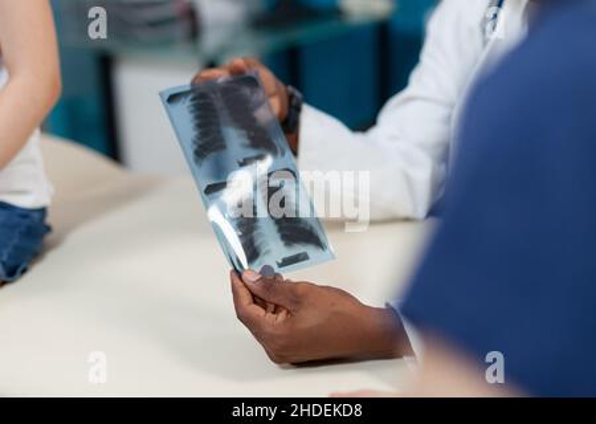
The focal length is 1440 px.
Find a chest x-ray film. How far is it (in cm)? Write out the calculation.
Position in the image: (247, 175)
Edge pixels: (199, 85), (294, 268)
Apparent size = √((294 - 199)² + (268 - 85)²) = 206 px
Physical size ≈ 20.5 cm
Distance = focal length × physical size / apparent size = 1440 × 20.5 / 206 = 143.3 cm
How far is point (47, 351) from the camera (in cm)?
140.8
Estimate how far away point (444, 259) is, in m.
0.95
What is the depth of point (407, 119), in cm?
175.8
